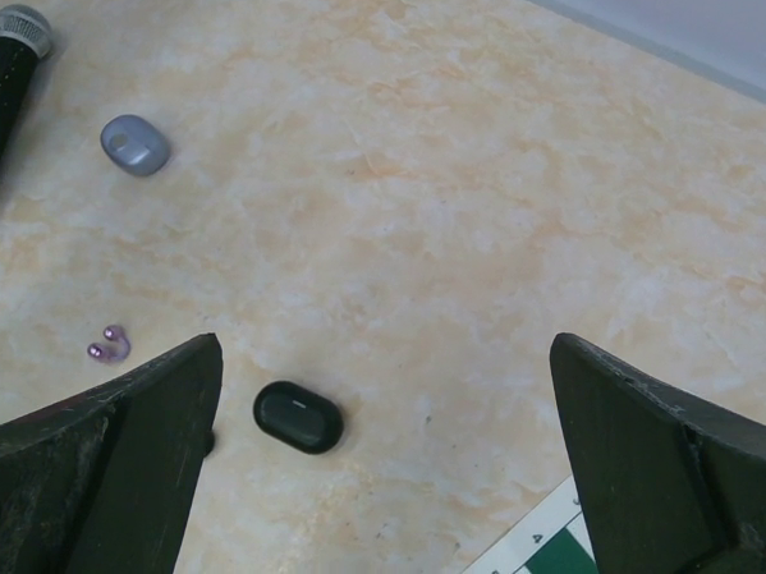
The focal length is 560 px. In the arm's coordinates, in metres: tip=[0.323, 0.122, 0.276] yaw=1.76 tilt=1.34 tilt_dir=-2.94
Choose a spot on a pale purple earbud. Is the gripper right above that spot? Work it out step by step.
Pale purple earbud: at (104, 353)
Where the gripper would land: (409, 471)
Gap right in the image ≈ -0.234 m
Gap up in the image ≈ 0.084 m
Image right, in the arm's axes = (cos(yaw), sin(yaw)) = (cos(1.76), sin(1.76)) = (-0.188, 0.982)
Image up, in the arm's axes = (-sin(yaw), cos(yaw)) = (-0.982, -0.188)
Move = gap right · image right + gap up · image up = -0.234 · (-0.188, 0.982) + 0.084 · (-0.982, -0.188) = (-0.038, -0.246) m
New position = tip + move = (0.323, 0.122) + (-0.038, -0.246) = (0.285, -0.124) m
Length of the move = √((-0.038)² + (-0.246)²) = 0.249 m
Lined up (within 0.02 m)? 0.249 ≥ 0.02, so no
